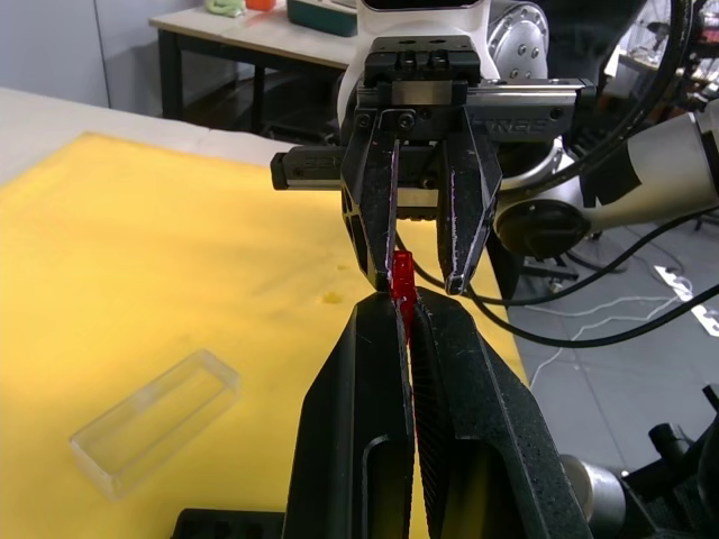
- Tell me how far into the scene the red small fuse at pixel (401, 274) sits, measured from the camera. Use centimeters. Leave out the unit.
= 9
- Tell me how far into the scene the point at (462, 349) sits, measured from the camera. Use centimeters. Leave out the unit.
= 7
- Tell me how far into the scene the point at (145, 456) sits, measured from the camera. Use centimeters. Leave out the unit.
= 24
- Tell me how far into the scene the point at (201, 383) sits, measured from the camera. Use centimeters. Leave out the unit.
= 29
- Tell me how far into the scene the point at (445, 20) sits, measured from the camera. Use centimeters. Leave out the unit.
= 16
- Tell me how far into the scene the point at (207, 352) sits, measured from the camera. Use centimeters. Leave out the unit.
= 31
